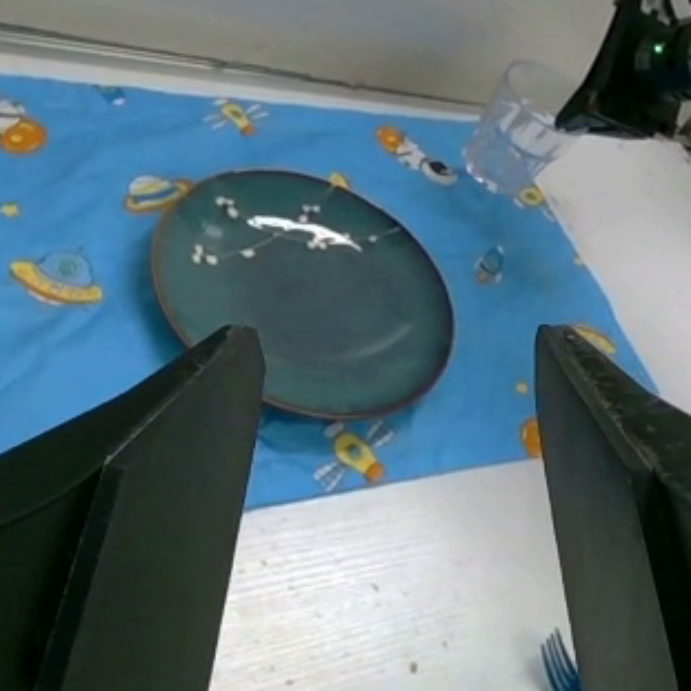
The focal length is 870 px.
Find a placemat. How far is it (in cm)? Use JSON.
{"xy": [12, 194], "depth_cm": 56.1}
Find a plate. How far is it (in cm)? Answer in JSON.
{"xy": [278, 254], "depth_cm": 61.7}
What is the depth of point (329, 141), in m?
0.74
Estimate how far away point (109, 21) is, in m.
0.70
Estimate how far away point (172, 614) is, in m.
0.10
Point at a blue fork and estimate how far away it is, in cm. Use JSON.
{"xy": [561, 687], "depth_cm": 49.5}
